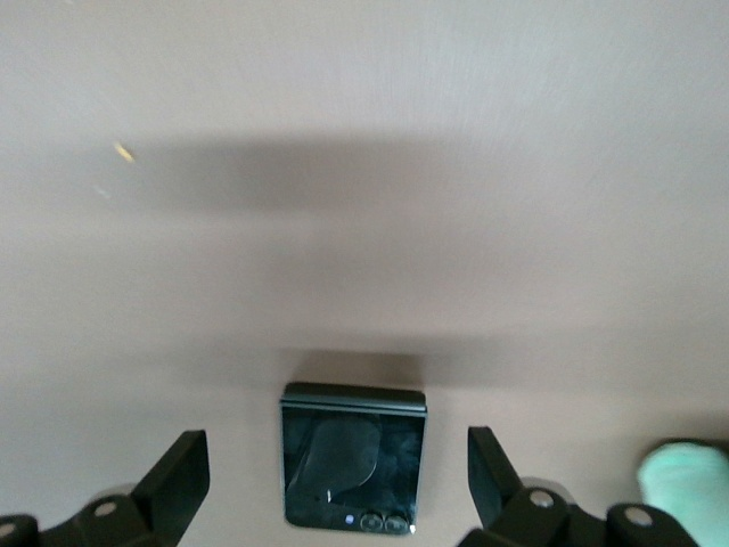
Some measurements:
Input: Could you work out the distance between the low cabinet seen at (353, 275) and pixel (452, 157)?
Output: I don't see any low cabinet in this image.
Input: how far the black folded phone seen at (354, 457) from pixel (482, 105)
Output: Roughly 172 mm in a straight line.
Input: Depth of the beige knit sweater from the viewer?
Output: I can't spot any beige knit sweater.
